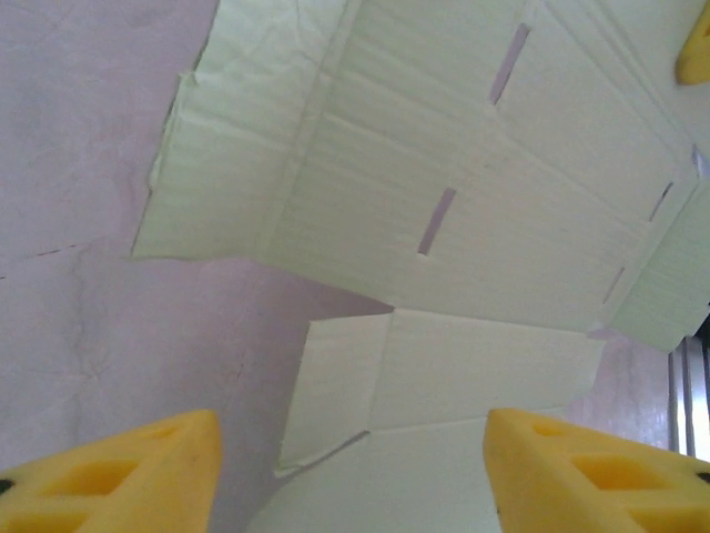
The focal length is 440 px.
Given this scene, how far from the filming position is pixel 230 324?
9.65 inches

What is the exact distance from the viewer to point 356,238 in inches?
4.49

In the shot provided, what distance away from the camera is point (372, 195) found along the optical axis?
111mm

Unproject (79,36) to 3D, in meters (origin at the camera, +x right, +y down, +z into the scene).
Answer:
(-0.176, -0.151, 0.281)

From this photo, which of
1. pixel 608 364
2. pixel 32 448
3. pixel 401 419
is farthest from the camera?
pixel 608 364

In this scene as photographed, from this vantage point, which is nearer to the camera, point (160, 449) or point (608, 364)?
point (160, 449)

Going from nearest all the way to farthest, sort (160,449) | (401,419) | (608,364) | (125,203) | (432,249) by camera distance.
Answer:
(160,449)
(432,249)
(401,419)
(125,203)
(608,364)

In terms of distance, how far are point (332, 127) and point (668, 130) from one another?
15.4 cm

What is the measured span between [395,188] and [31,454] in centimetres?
19.5

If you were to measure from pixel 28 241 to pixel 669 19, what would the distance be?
0.291m

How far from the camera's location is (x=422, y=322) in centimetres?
13.9

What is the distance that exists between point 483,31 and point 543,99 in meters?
0.033

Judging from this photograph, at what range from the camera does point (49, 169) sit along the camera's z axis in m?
0.239

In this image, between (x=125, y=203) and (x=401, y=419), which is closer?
(x=401, y=419)

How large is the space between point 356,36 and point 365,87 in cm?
1.1

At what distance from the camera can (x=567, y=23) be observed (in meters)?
0.120

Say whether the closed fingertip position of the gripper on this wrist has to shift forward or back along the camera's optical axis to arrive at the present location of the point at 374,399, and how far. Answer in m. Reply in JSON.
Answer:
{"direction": "forward", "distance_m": 0.044}

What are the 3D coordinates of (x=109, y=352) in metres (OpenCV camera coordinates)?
(-0.119, 0.042, 0.215)

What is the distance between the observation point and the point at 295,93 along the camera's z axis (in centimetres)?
8.9

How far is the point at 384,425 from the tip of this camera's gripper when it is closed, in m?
0.058

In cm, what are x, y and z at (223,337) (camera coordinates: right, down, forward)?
(-6.9, 3.8, 24.1)

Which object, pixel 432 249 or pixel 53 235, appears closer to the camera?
pixel 432 249

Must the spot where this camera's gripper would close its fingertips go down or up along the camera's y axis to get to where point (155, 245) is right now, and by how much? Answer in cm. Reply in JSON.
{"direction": "up", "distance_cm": 3.9}

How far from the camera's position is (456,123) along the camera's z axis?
0.115 meters

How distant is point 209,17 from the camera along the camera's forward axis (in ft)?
1.101

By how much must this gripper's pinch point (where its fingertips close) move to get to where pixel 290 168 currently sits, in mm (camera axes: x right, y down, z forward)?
(-14, -57, 5)

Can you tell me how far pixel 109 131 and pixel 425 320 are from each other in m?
0.232
